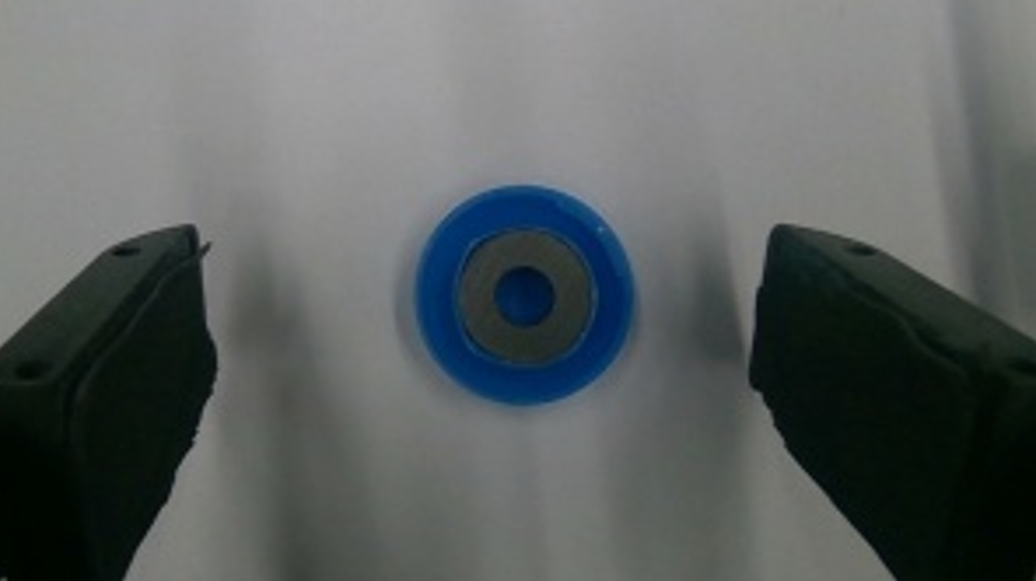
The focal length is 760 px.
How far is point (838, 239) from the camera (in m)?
0.082
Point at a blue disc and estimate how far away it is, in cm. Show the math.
Position in the image: (509, 211)
Edge pixels: (525, 187), (525, 404)
Apparent size = 404 − 187 = 217 px
Actual size ≈ 2.9 cm
Depth = focal length × actual size ÷ apparent size = 760 × 2.9 ÷ 217 = 10.2 cm
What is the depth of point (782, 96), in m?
0.108
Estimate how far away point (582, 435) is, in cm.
10.8
